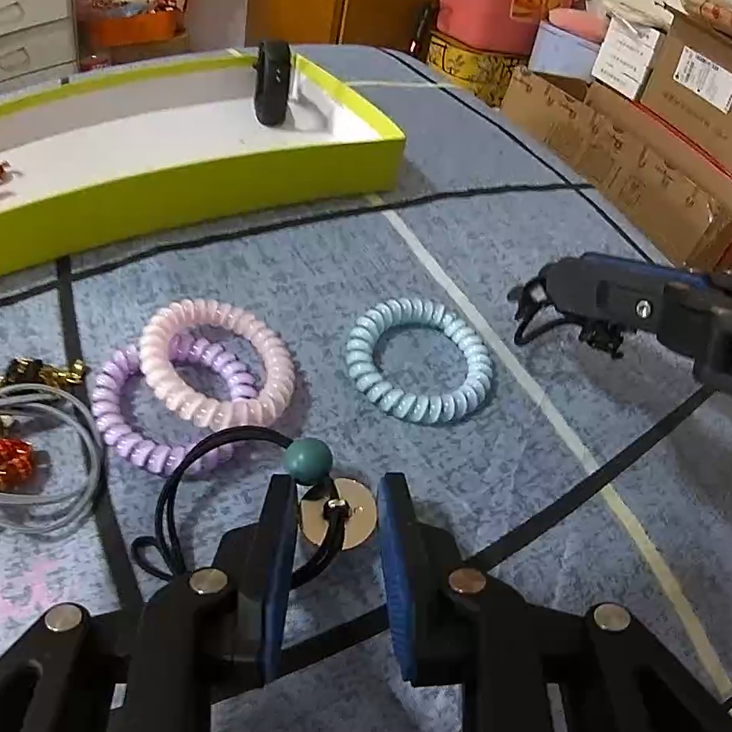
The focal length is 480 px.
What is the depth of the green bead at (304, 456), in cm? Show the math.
Physical size ≈ 1.2 cm
Edges: (291, 443), (325, 477)
Size in the image = √((325 - 291)² + (477 - 443)²) = 48 px
Depth = focal length × physical size / size in the image = 480 × 1.2 / 48 = 12.0 cm
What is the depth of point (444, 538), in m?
0.093
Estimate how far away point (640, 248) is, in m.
0.258
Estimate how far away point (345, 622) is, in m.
0.116
